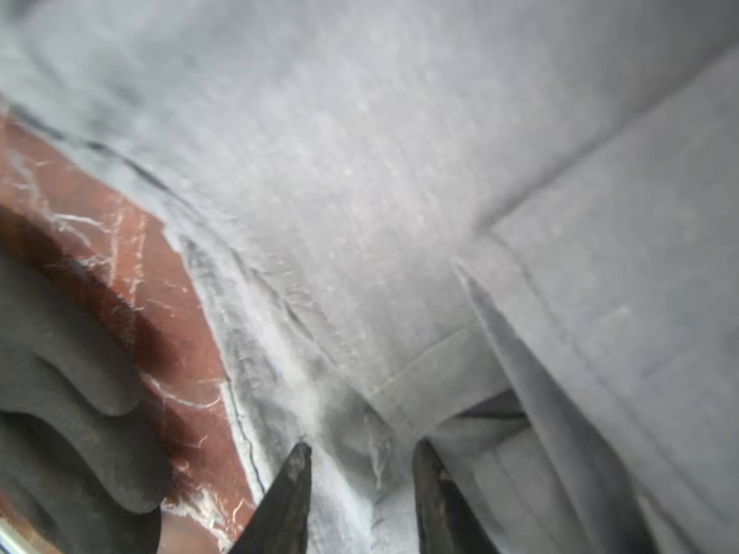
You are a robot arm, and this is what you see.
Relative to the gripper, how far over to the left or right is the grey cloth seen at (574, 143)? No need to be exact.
Right by 4 centimeters
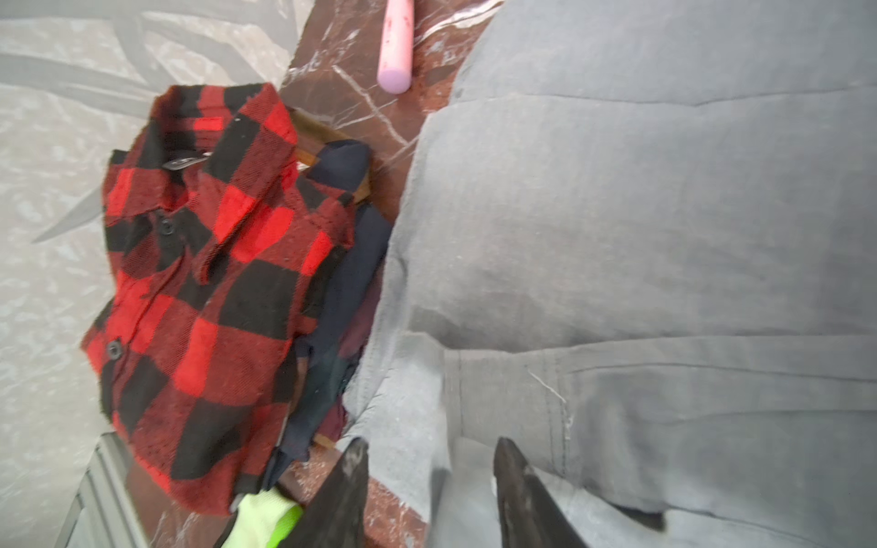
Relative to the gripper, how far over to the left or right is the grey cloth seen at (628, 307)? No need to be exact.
Right by 10 centimeters
